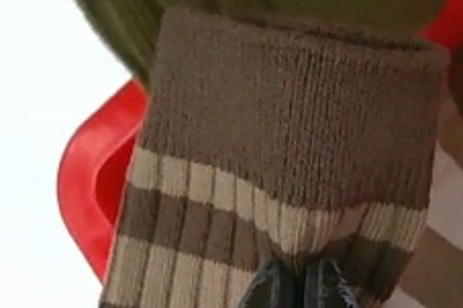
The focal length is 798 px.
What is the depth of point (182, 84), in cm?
14.8
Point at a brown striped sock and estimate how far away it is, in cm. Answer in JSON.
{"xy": [282, 131], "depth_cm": 13.8}
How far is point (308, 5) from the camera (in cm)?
16.6
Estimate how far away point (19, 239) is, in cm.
30.6
